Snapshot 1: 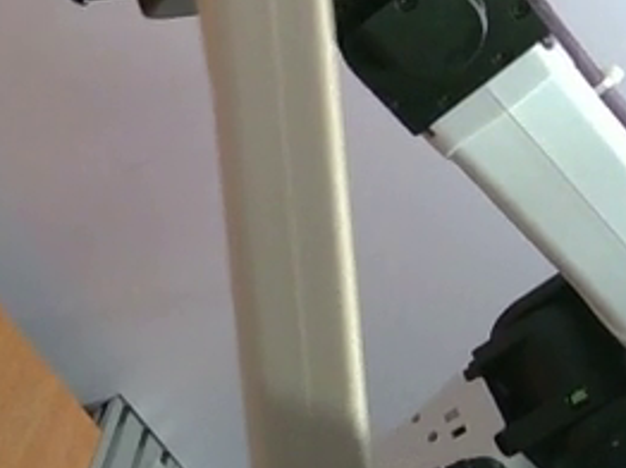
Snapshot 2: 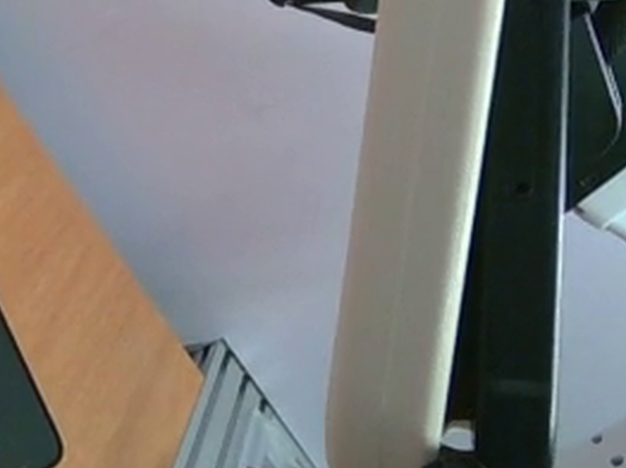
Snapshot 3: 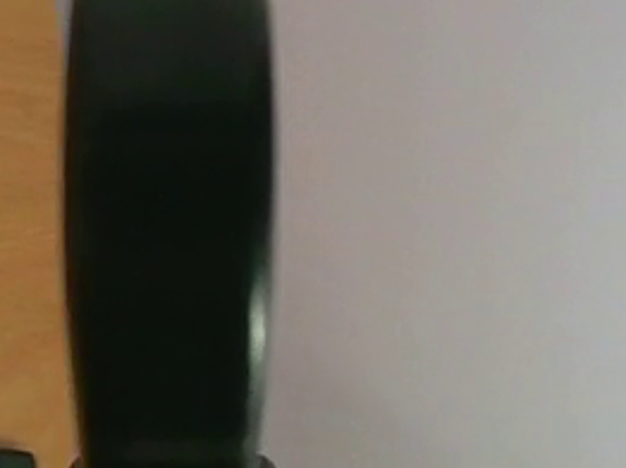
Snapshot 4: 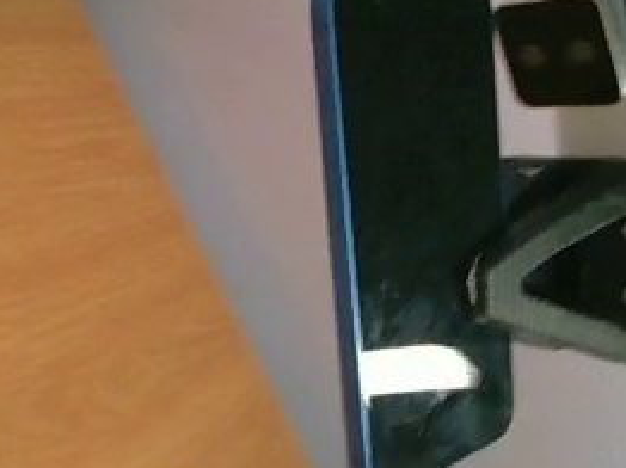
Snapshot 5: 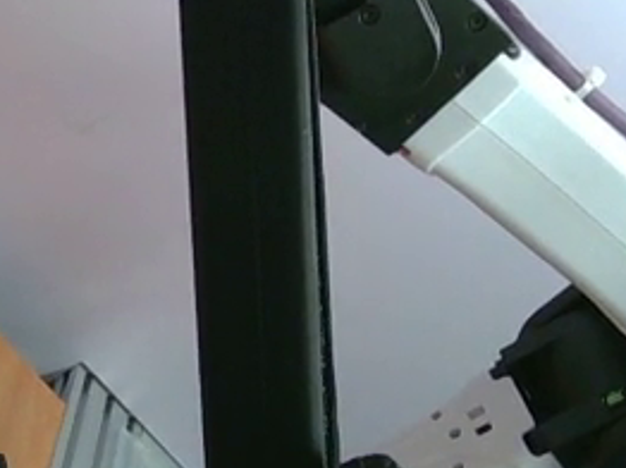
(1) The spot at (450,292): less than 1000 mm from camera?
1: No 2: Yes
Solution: 2
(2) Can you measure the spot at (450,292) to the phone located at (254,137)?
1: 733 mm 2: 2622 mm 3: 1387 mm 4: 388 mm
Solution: 1
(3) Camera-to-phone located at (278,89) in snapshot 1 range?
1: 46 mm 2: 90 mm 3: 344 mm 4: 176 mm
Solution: 2
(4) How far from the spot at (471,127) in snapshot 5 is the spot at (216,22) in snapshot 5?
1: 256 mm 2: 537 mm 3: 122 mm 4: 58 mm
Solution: 1
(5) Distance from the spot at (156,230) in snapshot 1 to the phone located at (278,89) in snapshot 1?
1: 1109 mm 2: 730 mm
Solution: 2
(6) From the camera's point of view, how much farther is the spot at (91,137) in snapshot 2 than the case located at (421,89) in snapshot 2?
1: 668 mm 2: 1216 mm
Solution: 1
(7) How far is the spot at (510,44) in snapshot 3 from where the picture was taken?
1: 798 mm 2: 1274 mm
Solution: 1
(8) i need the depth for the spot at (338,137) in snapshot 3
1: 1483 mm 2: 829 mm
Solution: 2
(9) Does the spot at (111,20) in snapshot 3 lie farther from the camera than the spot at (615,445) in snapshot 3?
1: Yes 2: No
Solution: 2
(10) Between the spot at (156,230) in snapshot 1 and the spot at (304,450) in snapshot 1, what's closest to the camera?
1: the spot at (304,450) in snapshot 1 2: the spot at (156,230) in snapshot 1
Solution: 1
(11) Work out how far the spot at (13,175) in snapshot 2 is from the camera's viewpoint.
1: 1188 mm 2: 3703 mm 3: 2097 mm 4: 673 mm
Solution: 4
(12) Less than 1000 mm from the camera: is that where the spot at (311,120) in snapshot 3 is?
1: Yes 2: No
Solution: 1
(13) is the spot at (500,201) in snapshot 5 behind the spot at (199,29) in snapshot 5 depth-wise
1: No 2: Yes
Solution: 2
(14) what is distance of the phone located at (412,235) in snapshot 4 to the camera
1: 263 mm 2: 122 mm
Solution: 1
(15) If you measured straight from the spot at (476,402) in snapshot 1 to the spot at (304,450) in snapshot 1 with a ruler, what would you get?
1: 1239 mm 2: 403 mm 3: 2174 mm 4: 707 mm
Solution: 2
